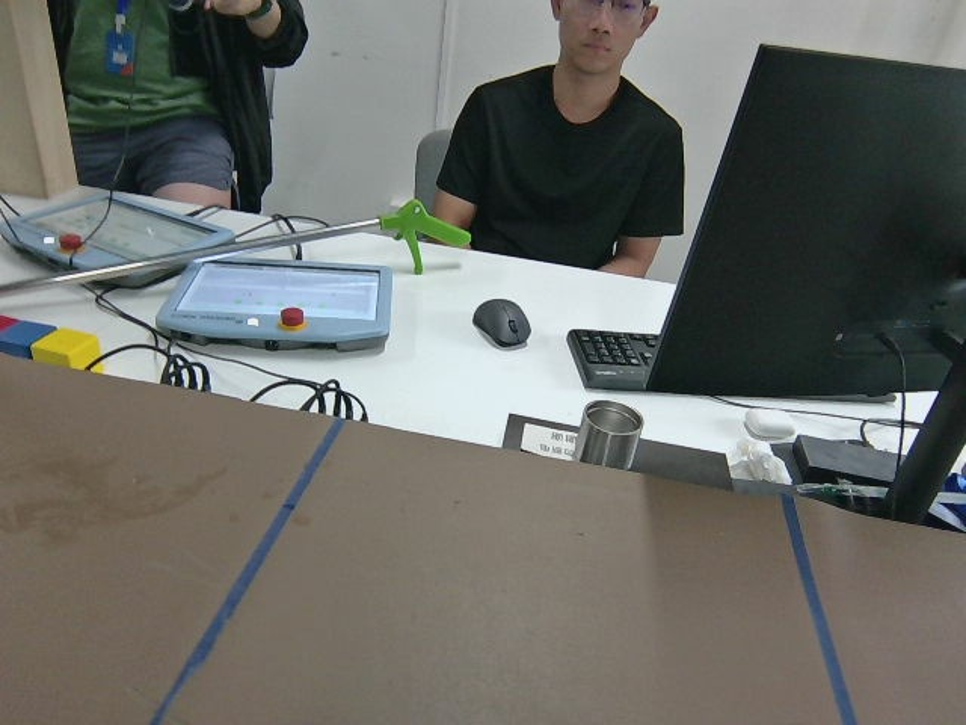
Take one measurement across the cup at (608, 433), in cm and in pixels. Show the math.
Physical span ~ 5.5 cm
Edges: (580, 427), (639, 440)
Apparent span = sqrt((639 - 580)**2 + (440 - 427)**2) = 60 px
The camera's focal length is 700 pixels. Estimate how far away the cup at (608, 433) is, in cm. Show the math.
Depth = focal length * physical span / apparent span = 700 * 5.5 / 60 = 64.2 cm
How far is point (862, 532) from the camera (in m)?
0.583
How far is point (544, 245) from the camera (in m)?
1.431
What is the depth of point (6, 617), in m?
0.424
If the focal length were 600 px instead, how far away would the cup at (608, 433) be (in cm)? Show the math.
Depth = focal length * physical span / apparent span = 600 * 5.5 / 60 = 55.0 cm
